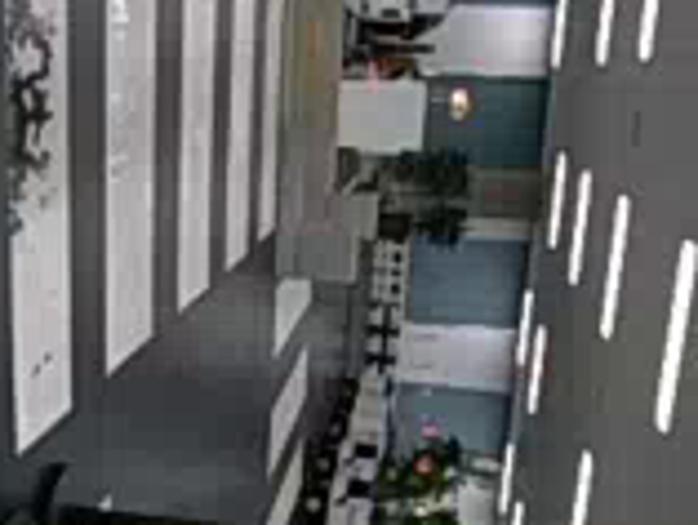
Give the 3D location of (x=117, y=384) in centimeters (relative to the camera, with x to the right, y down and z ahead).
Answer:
(-84.3, 44.4, 341.5)

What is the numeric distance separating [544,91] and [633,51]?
5005 millimetres

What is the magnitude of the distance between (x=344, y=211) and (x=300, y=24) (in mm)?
1978

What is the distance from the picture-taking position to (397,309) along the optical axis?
1443.3cm

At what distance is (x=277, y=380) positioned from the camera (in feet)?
23.85

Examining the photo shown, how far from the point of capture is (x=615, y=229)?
8959 mm

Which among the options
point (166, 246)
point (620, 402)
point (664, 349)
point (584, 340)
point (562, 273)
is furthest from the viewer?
point (562, 273)

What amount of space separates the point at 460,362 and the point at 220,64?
33.718 ft

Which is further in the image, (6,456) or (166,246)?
(166,246)

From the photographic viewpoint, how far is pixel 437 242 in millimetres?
14313

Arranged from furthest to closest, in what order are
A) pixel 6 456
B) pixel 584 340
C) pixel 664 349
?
pixel 584 340
pixel 664 349
pixel 6 456

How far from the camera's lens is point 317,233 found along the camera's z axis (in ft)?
22.57

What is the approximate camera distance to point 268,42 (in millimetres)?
5775

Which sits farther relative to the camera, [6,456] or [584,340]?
[584,340]

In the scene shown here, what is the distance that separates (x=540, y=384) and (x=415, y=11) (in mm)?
5024

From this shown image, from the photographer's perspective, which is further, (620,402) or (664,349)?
(620,402)

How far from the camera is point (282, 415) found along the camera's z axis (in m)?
7.59

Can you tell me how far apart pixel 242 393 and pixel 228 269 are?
3.436 feet

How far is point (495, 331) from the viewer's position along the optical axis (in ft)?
46.98

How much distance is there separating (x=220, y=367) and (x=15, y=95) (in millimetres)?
2915

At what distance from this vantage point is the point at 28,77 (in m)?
2.50

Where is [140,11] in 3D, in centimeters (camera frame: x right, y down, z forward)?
(-73.4, -87.4, 336.4)

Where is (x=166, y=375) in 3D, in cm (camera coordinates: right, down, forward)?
(-78.7, 48.7, 406.3)
